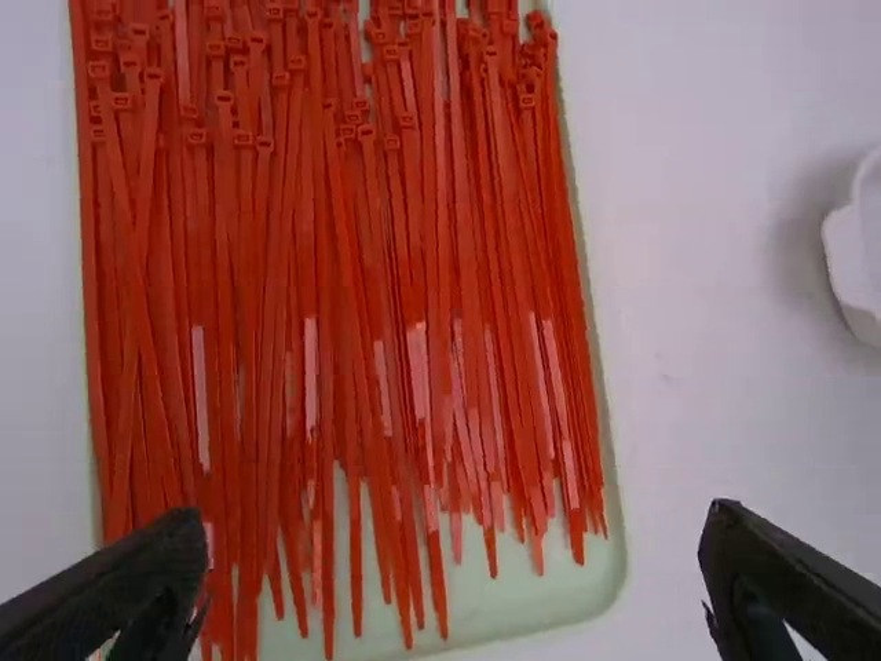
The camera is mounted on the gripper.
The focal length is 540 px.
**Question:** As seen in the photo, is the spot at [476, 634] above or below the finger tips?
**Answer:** The spot at [476, 634] appears below the finger tips in the photo.

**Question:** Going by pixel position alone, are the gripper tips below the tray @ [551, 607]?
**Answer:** No.

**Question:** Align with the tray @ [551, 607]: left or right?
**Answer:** For the tray @ [551, 607], it's right.

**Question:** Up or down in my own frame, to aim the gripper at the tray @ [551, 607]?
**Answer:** You'd move down.

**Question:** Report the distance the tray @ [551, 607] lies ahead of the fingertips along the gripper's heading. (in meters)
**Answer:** 0.126 m from the fingertips.

